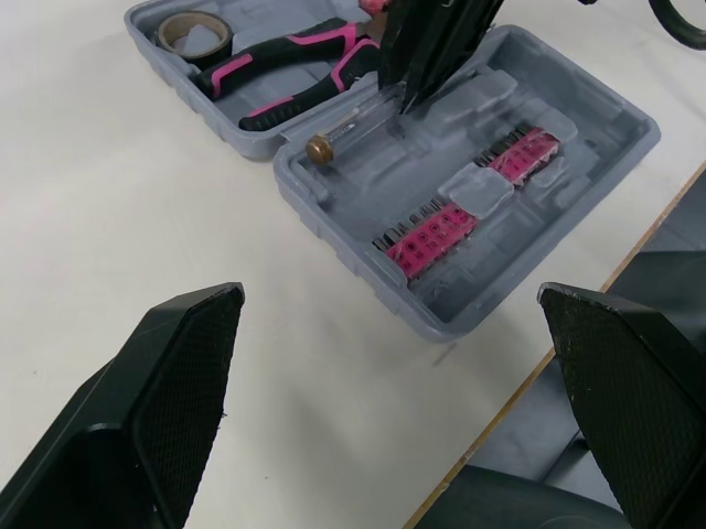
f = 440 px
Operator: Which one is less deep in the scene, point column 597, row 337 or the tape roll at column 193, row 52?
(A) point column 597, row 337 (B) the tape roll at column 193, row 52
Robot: A
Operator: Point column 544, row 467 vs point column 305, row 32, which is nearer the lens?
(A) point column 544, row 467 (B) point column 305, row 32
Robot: B
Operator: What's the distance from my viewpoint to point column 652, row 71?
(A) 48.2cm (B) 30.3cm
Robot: B
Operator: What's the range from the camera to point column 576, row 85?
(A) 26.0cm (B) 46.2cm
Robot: A
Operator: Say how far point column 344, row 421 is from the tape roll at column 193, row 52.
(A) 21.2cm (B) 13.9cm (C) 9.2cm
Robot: A
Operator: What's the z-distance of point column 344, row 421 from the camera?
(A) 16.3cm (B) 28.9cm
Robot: A
